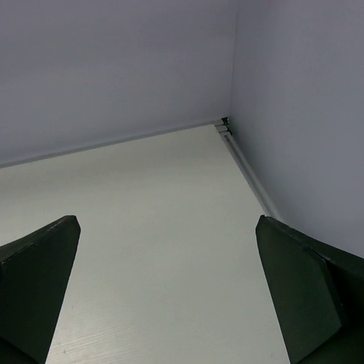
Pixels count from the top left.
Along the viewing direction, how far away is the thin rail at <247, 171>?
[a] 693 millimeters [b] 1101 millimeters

a

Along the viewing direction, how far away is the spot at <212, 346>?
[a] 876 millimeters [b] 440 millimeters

b

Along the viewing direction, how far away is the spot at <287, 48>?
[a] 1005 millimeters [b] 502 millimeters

b

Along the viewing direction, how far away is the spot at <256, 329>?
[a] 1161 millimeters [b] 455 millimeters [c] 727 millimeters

b

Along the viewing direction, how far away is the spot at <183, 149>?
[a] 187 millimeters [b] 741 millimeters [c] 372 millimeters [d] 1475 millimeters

b

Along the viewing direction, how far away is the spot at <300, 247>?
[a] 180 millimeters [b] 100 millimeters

b

